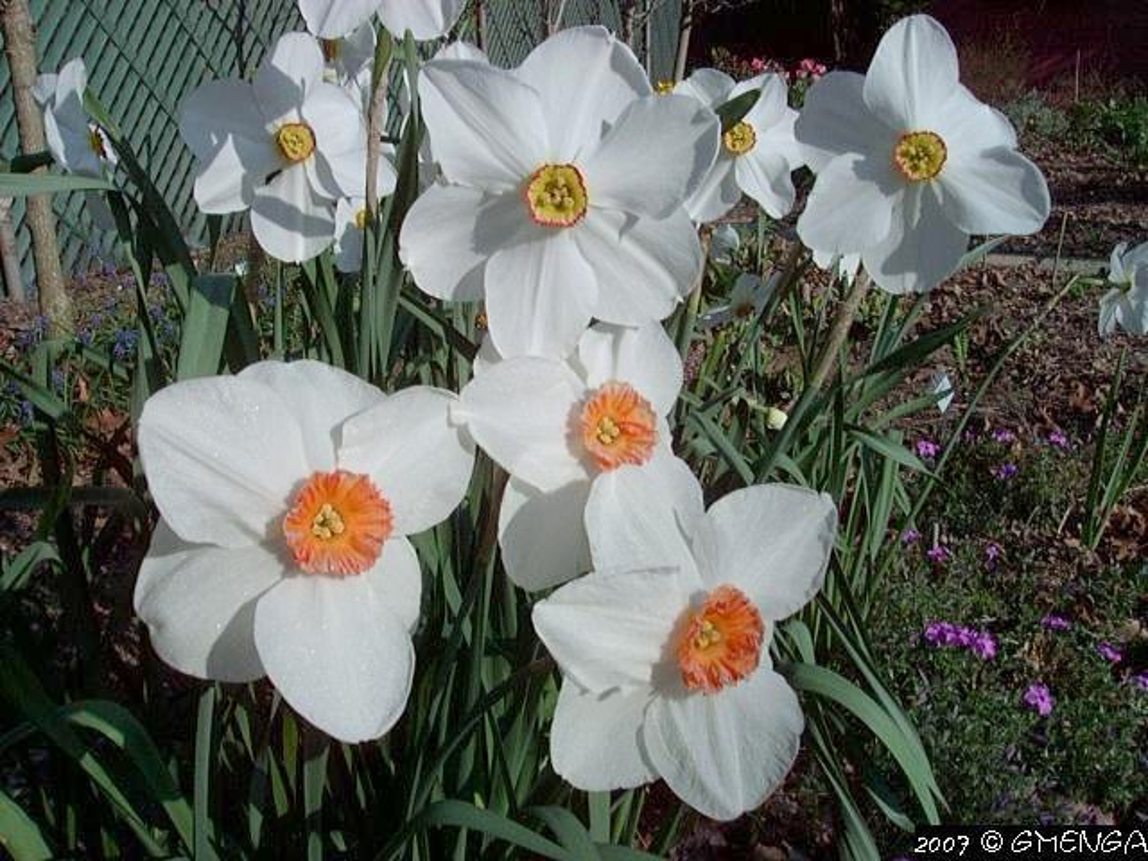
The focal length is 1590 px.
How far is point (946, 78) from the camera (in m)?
0.458
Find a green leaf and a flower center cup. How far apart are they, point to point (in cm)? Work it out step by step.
Green leaf: pixel (205, 325), depth ≈ 37.4 cm
Flower center cup: pixel (720, 641), depth ≈ 36.3 cm
Gap across the image ≈ 14.1 cm
Depth gap = 37.4 - 36.3 = 1.1 cm
Total distance = √(gap across the image² + depth gap²) = √(14.1² + 1.1²) = 14.1 cm
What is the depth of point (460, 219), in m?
0.380
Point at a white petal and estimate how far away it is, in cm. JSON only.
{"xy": [221, 458], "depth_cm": 34.2}
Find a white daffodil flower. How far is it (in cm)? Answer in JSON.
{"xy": [296, 533], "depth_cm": 33.8}
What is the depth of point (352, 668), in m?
0.341
